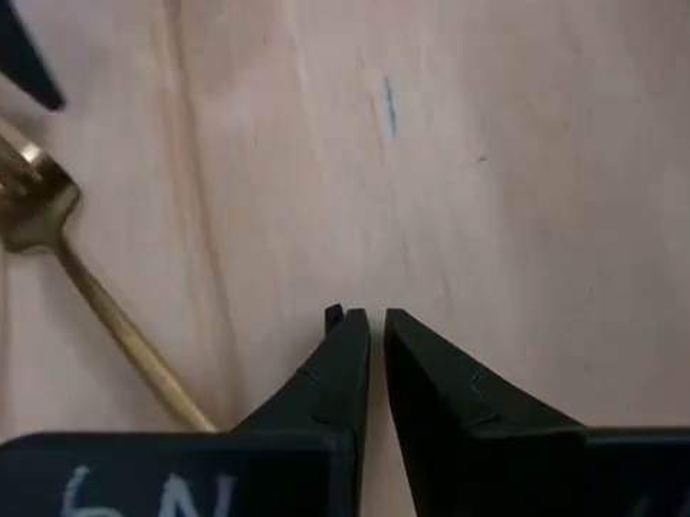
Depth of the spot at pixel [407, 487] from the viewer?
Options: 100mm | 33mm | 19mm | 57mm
100mm
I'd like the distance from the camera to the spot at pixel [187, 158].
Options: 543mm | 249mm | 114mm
114mm
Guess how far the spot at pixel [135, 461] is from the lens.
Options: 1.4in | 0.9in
1.4in
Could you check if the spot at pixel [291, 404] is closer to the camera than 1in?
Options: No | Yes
No
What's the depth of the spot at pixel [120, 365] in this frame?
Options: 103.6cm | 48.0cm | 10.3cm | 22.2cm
10.3cm
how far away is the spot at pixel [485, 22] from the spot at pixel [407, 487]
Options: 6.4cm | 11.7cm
11.7cm
